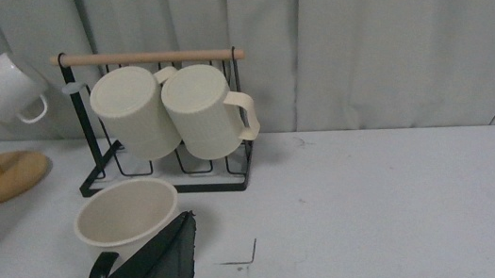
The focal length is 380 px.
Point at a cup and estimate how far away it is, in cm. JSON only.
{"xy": [200, 102], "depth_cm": 41.3}
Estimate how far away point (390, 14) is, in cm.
51.7
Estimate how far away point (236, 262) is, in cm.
40.9
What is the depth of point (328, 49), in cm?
54.2
